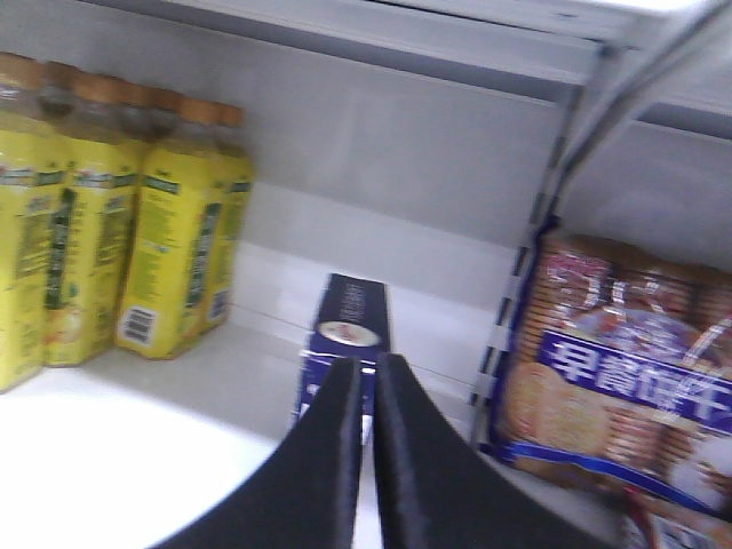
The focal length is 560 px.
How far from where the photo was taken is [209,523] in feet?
0.203

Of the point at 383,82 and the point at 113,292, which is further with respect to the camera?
the point at 383,82

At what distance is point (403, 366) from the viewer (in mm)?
108

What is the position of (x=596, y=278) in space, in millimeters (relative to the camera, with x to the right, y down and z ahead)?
(172, 17, 422)

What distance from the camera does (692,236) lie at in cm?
45.5

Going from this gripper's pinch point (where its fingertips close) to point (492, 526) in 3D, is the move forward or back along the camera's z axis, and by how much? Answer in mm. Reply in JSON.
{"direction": "back", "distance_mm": 59}

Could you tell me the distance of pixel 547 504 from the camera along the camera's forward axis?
401 mm

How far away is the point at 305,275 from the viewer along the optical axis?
559mm

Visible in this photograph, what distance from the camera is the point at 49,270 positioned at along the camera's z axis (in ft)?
1.271

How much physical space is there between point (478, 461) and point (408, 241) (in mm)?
453

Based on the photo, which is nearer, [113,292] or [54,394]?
[54,394]

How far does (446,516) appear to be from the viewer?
0.063m

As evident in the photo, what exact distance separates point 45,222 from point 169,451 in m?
0.168

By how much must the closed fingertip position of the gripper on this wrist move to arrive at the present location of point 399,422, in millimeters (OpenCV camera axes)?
(5, -4, -33)

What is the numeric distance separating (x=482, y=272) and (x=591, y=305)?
11.5 cm

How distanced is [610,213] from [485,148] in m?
0.117

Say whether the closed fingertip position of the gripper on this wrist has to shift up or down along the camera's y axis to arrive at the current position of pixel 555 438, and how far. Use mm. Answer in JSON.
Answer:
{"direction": "down", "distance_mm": 104}

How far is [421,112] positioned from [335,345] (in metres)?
0.290

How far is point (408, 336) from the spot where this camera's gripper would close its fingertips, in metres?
0.427

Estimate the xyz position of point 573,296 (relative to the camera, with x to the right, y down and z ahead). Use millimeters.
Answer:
(156, 31, 425)

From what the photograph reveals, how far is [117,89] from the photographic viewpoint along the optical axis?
44.8cm

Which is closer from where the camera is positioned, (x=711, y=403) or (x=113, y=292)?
(x=711, y=403)

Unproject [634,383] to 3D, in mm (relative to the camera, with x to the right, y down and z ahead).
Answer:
(192, 92, 406)

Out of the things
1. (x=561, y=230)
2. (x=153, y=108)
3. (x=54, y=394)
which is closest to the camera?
(x=54, y=394)

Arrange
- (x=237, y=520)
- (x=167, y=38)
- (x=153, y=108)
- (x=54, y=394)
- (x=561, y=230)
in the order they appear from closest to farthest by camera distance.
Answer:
(x=237, y=520) < (x=54, y=394) < (x=561, y=230) < (x=153, y=108) < (x=167, y=38)

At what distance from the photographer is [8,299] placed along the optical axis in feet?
1.175

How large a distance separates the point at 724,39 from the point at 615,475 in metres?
0.314
